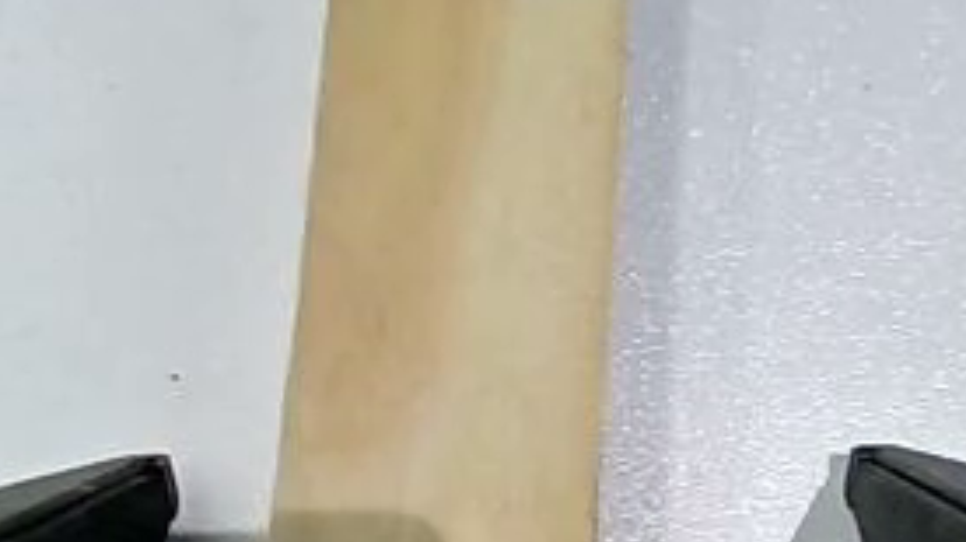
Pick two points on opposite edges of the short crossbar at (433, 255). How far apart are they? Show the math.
Real size ≈ 2.8 cm
Edges: (303, 246), (610, 269)
Apparent size = √((610 − 303)² + (269 − 246)²) = 308 px
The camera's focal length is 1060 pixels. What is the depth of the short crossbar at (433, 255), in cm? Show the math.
Depth = focal length × real size / apparent size = 1060 × 2.8 / 308 = 9.6 cm
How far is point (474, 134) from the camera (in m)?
0.10
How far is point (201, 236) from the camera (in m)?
0.12
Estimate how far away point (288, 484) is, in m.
0.09
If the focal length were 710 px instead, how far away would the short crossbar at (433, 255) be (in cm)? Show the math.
Depth = focal length × real size / apparent size = 710 × 2.8 / 308 = 6.5 cm
